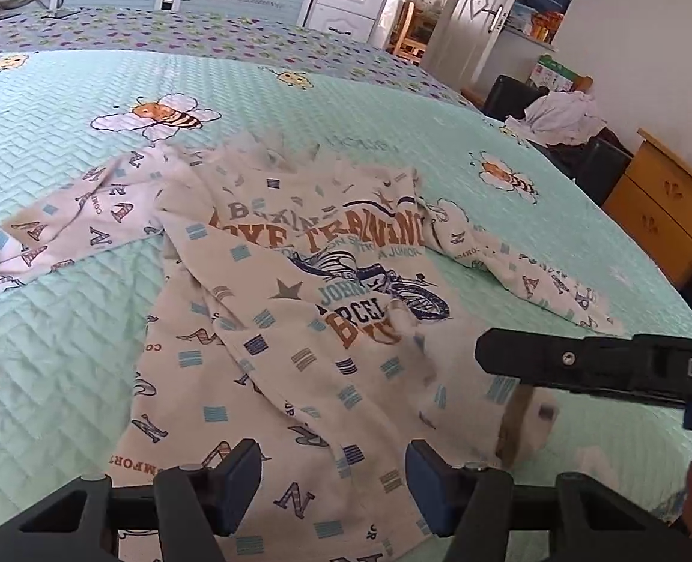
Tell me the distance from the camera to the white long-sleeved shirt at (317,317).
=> 11.9 in
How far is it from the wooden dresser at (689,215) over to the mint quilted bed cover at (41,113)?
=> 64.4 in
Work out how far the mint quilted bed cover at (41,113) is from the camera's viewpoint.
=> 18.0 in
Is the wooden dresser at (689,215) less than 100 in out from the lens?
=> yes
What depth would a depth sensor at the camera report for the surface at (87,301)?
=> 10.2 in
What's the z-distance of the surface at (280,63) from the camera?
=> 37.8 in
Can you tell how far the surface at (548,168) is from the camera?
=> 37.8 in
